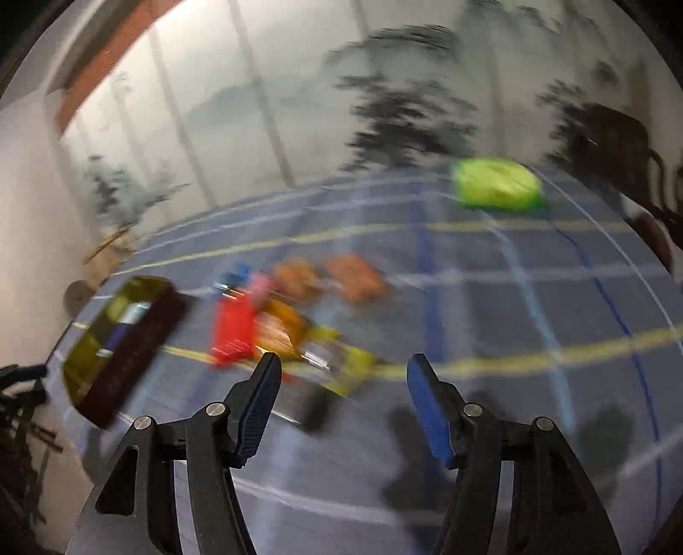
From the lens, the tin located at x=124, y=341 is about 0.238m away.
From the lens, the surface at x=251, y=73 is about 0.802m away.
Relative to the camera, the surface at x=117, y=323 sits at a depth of 0.350m.
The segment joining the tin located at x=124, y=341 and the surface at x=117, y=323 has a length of 0.183m.
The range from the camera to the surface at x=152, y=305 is 0.280m.
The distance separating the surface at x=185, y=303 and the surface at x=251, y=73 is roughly 1.084m.
